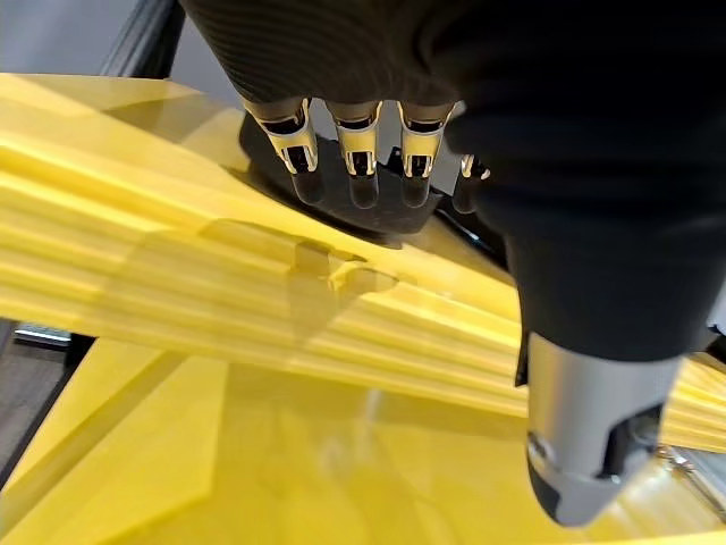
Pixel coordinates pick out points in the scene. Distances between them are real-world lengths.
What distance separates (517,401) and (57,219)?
21.7 centimetres

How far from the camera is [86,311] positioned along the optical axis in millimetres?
116

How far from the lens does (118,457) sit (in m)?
0.31

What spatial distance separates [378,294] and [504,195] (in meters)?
0.09

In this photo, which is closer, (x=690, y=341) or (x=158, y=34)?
(x=690, y=341)

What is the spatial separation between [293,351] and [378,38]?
11.1cm

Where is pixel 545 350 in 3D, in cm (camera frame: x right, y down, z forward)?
(3.4, 1.1, 6.9)

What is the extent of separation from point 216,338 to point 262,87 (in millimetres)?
86

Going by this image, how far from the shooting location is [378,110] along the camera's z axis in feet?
0.51

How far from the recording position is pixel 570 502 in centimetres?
7.8

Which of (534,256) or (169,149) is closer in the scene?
(534,256)

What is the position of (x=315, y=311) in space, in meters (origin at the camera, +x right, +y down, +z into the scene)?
(-0.022, 0.007, 0.140)

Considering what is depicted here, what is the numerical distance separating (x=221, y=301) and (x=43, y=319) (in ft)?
0.17

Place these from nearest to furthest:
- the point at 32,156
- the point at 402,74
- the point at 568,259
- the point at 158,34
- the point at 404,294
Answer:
the point at 568,259, the point at 402,74, the point at 32,156, the point at 404,294, the point at 158,34

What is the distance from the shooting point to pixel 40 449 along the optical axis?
0.29 meters

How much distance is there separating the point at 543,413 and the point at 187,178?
0.16 metres

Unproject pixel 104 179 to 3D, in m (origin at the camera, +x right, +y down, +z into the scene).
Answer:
(-0.081, -0.035, 0.109)

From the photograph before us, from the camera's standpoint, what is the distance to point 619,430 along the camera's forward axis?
0.218ft

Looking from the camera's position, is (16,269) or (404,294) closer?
(16,269)

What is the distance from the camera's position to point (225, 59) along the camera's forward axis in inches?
3.45

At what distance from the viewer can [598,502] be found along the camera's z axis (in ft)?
0.25

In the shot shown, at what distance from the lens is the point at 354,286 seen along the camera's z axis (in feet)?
0.48

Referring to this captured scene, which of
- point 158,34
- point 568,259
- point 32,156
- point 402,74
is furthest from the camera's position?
point 158,34
